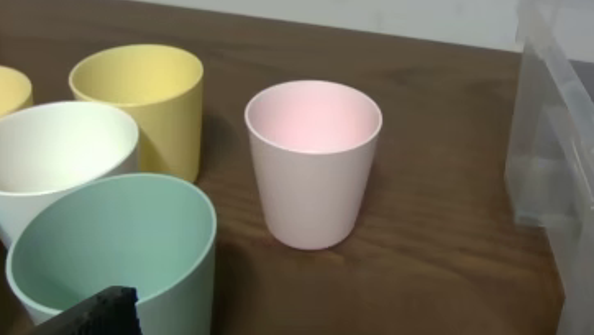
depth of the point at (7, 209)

0.256 meters

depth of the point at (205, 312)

0.257 meters

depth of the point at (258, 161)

0.303 meters

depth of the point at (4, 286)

0.327 meters

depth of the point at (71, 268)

0.265 meters

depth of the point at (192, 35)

0.590 meters

